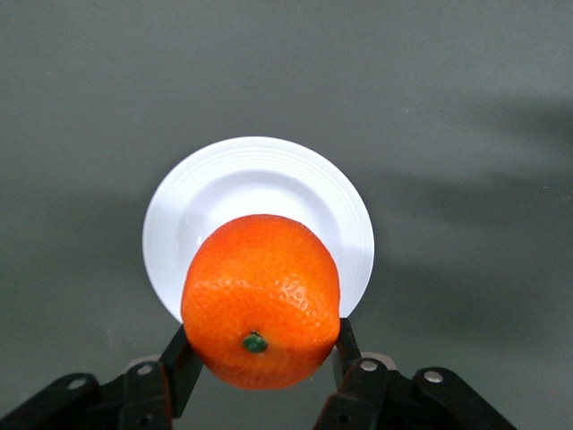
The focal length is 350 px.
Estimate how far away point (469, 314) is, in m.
0.381
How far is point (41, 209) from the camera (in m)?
0.360
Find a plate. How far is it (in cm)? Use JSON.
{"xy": [239, 176], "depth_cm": 32.8}
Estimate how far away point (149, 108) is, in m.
0.332
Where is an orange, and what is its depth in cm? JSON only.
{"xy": [261, 291], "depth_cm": 12.1}
